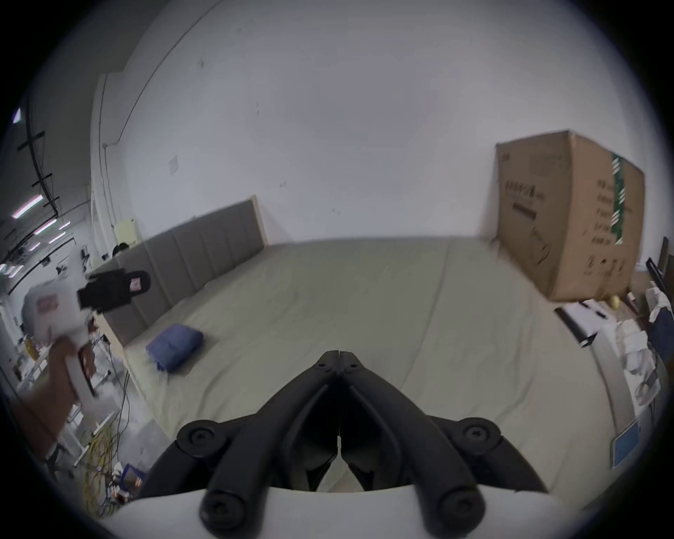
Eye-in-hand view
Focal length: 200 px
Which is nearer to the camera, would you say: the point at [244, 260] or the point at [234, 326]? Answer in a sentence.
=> Between the point at [244, 260] and the point at [234, 326], the one that comes first in depth is the point at [234, 326].
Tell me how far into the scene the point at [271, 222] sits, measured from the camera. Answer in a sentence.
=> The z-distance from the camera to the point at [271, 222] is 1.355 m.
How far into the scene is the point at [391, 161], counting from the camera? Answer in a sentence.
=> Looking through the camera, the point at [391, 161] is about 0.912 m away.
